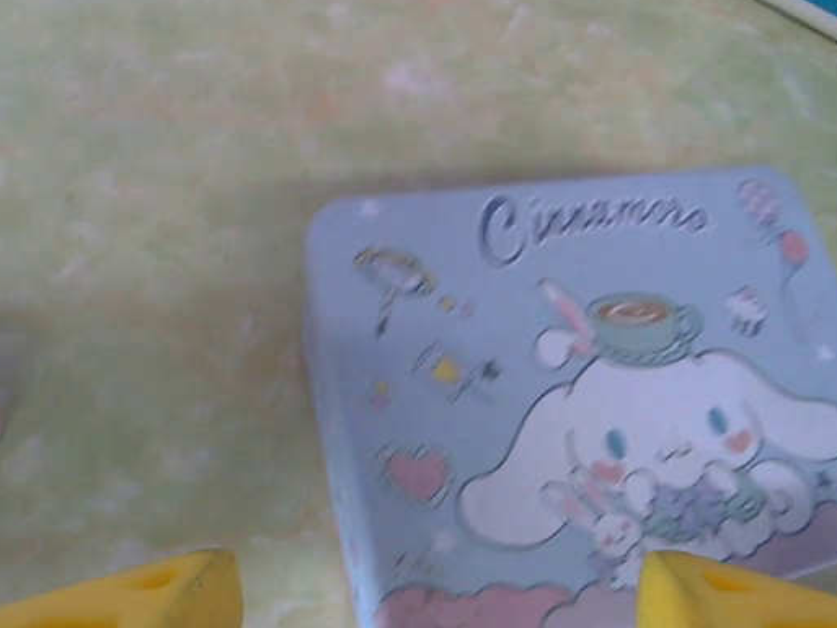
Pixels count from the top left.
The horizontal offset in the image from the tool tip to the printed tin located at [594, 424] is 4.2 cm right.
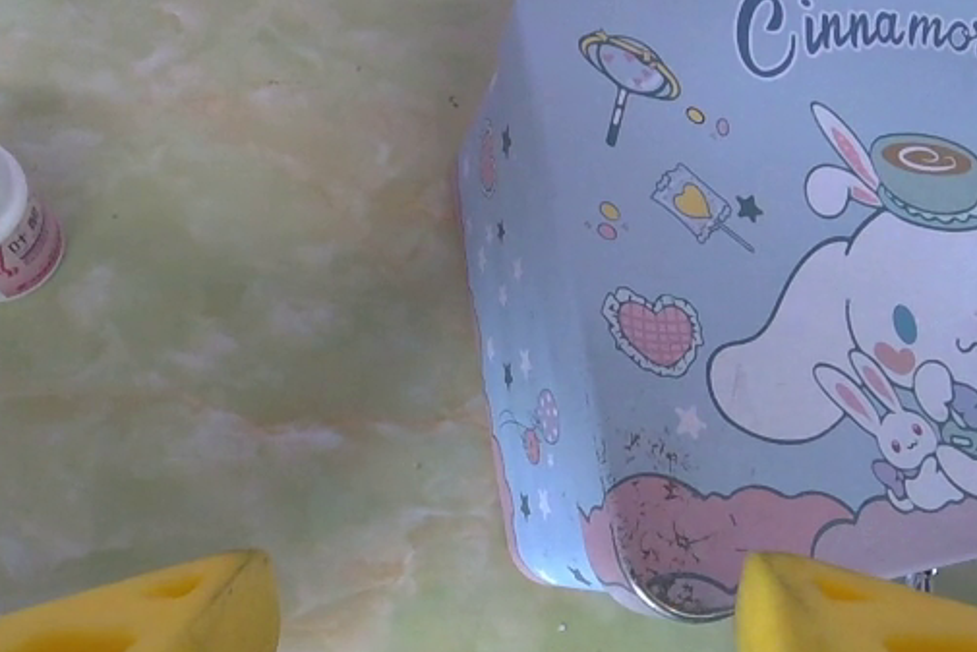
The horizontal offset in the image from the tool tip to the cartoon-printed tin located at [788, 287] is 5.5 cm right.
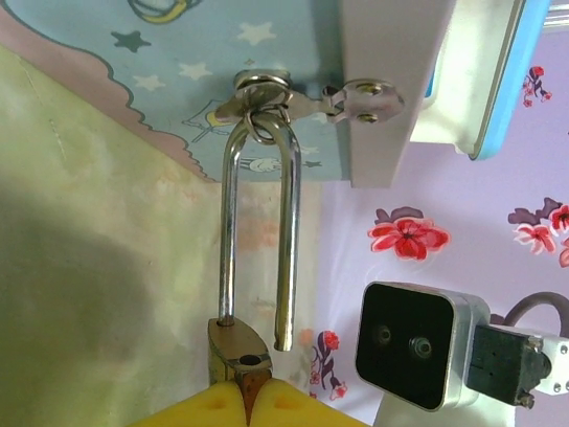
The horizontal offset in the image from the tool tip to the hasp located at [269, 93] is 0.4 cm right.
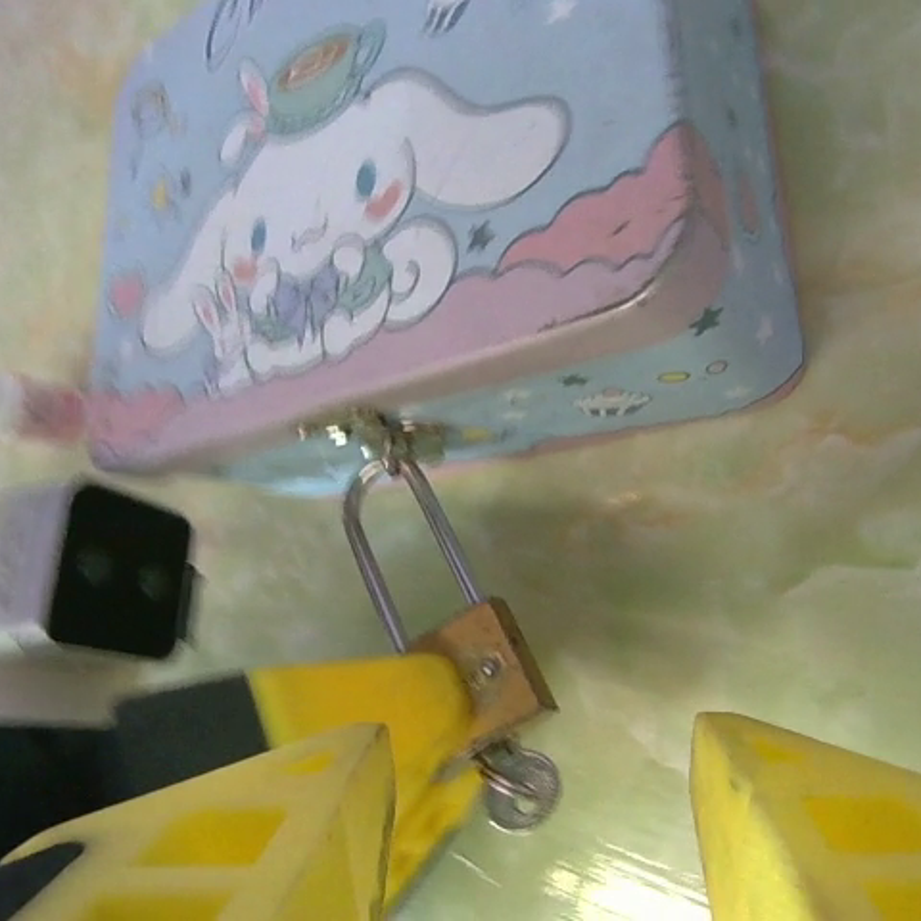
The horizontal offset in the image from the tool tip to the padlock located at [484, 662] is 1.0 cm left.
